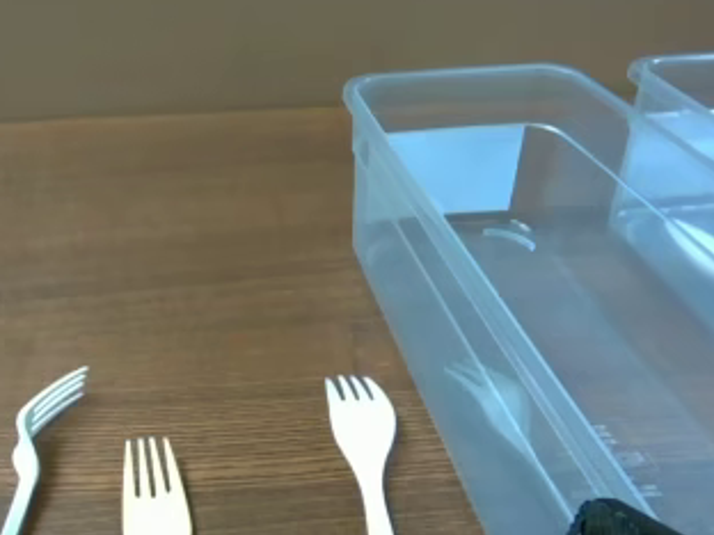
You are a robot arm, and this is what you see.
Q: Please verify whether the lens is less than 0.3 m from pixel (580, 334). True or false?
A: false
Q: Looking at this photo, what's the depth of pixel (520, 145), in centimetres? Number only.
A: 45.1
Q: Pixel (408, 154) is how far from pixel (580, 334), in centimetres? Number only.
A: 13.4
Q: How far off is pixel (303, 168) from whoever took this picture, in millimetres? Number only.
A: 533
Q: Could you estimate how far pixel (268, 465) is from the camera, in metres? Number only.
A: 0.312
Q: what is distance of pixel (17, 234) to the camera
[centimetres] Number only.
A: 43.9
